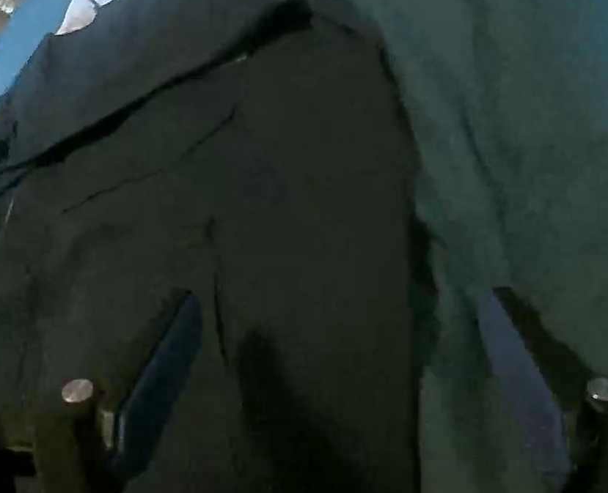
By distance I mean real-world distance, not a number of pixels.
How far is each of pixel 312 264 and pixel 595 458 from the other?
3.34 inches

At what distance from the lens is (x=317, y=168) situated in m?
0.131

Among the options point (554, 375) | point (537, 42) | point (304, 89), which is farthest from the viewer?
point (304, 89)

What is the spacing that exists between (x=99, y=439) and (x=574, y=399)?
8.1cm

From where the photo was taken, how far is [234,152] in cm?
15.0

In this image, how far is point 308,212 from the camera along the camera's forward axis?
12.9 centimetres

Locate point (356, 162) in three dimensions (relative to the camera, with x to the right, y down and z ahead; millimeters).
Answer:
(15, -23, 125)

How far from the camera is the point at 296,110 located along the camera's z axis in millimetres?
142

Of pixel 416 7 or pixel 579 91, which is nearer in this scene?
pixel 579 91

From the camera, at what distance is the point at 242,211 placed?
140 millimetres

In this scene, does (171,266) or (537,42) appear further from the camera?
(171,266)

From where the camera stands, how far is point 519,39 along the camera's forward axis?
104 mm

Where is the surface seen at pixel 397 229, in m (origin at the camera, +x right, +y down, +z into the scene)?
(0.024, -0.004, 0.113)

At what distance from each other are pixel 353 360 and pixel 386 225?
0.035 meters

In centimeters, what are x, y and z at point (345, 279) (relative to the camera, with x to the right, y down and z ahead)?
(1.1, 0.9, 11.6)

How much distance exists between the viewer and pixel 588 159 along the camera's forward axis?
3.48 inches

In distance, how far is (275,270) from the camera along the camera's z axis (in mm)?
128

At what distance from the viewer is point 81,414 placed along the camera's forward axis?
0.072 metres

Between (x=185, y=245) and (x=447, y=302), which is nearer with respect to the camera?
(x=447, y=302)

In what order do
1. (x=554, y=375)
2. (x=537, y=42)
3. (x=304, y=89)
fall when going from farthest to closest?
(x=304, y=89), (x=537, y=42), (x=554, y=375)

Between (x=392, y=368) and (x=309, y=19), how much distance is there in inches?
5.06

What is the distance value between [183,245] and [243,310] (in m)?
0.035
